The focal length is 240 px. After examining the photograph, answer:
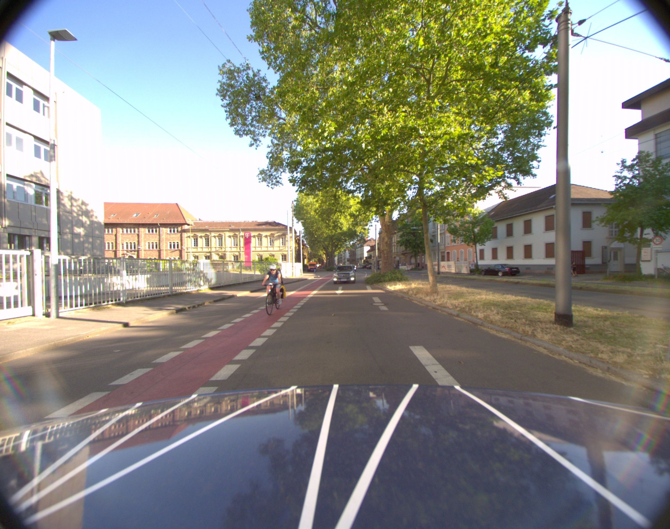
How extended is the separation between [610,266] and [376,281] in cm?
2965

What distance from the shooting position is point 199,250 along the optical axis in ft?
176

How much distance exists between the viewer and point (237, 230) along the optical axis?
5409 centimetres

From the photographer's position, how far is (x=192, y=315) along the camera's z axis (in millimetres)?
8807

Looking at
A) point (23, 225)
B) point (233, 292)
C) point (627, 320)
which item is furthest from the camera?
point (23, 225)

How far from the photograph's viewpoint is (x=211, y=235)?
5381cm

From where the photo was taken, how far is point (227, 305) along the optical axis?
35.6 ft

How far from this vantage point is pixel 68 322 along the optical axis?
724 cm

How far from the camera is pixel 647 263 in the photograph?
19.6 m

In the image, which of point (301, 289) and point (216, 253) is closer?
point (301, 289)

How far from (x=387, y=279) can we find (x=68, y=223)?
35009 millimetres

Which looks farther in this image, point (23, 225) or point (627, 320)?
point (23, 225)

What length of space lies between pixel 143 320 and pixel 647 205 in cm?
3006

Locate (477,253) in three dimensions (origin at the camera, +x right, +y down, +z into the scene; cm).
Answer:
(2034, -198, 3398)

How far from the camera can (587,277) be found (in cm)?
2230

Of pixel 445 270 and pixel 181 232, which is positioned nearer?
pixel 445 270

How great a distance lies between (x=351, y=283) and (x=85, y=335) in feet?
54.7

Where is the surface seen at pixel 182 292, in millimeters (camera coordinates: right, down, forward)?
(-8825, 1448, 13531)

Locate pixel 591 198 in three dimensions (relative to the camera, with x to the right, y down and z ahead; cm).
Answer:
(2875, -773, 2651)

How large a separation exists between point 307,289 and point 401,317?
10802mm

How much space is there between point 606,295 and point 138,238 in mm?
70795

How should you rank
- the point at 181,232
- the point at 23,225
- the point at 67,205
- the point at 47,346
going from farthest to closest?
the point at 181,232 > the point at 67,205 > the point at 23,225 > the point at 47,346

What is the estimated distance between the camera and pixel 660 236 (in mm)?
19063
